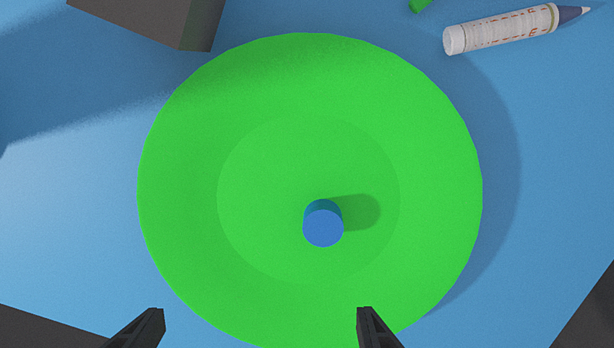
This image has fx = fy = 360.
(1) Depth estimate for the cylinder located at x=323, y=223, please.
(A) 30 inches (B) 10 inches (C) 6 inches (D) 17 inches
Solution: (B) 10 inches
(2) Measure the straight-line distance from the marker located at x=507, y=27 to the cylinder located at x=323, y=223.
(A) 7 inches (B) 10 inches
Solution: (A) 7 inches
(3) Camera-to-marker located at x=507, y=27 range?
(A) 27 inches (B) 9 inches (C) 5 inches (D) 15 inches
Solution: (B) 9 inches
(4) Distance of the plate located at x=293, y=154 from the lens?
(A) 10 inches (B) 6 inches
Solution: (A) 10 inches
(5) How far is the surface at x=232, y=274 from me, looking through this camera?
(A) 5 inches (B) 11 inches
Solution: (B) 11 inches
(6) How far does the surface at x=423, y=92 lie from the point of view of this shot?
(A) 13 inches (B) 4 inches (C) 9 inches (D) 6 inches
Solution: (C) 9 inches
